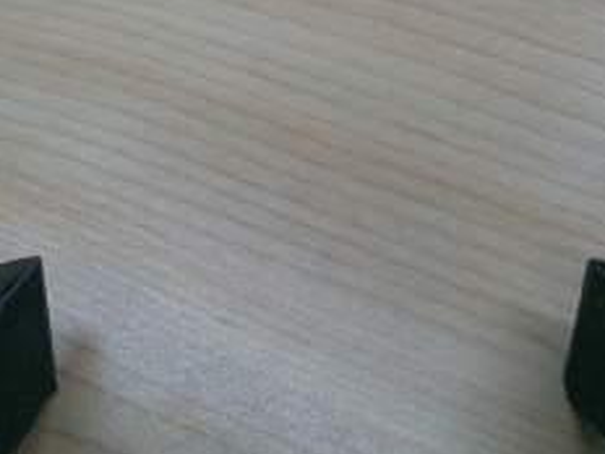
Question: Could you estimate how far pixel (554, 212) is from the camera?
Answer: 116 mm

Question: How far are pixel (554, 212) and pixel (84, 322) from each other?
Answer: 92 mm

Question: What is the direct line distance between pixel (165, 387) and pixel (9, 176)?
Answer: 56 mm

